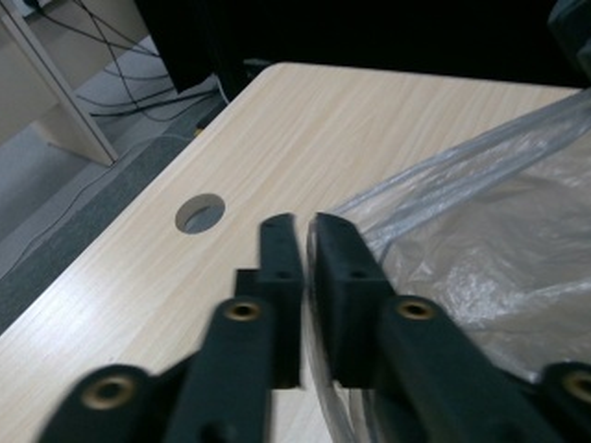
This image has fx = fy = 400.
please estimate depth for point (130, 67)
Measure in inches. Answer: ~84.2 inches.
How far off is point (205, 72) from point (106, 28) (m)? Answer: ~0.382 meters.
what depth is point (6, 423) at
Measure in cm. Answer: ~27.6 centimeters.
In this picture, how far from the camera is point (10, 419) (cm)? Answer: ~27.6 centimeters.
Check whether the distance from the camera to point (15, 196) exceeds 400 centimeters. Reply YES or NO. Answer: NO.
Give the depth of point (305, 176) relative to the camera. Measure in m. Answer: ~0.373 meters.
